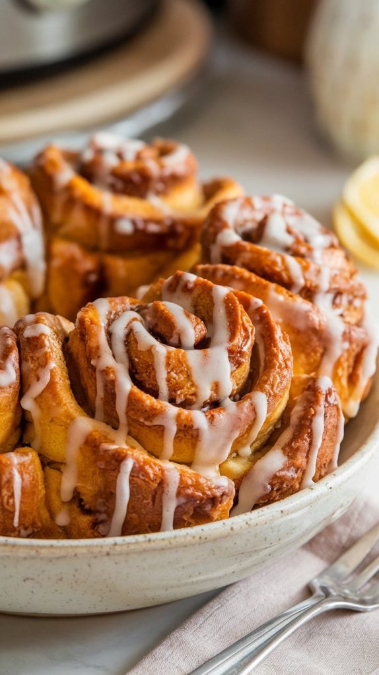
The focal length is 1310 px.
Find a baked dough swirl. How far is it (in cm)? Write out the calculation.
Position in the image: (293, 284)
Edge pixels: (228, 201), (370, 380)
Size in pixels = sqrt((370 - 228)**2 + (380 - 201)**2) = 228 px
Actual size ~ 9.8 cm
Depth = focal length * actual size / size in pixels = 1310 * 9.8 / 228 = 56.3 cm
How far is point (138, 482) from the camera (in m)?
0.485
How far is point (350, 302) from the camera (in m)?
0.575
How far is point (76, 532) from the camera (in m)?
0.498
